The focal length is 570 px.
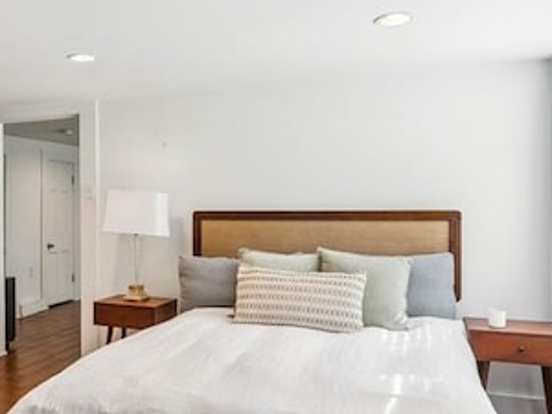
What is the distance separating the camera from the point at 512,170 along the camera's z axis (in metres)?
3.95

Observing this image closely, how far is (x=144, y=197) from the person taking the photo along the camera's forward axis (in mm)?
4086

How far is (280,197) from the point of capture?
425cm

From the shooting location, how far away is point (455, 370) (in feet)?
8.11

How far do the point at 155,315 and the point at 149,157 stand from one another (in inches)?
51.5

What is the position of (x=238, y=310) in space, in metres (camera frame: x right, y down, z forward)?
(-0.23, 0.59, 3.30)

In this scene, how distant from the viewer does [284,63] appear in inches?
144

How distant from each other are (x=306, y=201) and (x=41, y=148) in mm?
4557

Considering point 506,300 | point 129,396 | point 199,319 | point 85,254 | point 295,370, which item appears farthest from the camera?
point 85,254

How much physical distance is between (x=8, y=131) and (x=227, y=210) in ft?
11.3

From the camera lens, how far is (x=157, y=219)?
407cm

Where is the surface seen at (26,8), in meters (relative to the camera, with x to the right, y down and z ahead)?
(-1.11, -0.88, 2.40)

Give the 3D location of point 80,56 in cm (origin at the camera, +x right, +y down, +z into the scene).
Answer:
(-116, -89, 323)

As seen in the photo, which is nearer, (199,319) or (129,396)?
(129,396)

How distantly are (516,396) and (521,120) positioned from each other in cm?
172

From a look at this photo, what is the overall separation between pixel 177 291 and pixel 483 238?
85.3 inches

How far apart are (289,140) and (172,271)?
136 cm

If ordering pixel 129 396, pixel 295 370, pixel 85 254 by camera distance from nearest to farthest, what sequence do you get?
pixel 129 396
pixel 295 370
pixel 85 254

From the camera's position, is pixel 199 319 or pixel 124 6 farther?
pixel 199 319

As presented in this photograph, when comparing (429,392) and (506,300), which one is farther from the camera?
(506,300)

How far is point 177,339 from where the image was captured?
9.15 feet

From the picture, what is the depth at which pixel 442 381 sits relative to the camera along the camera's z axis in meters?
2.28

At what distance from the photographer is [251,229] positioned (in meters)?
4.16
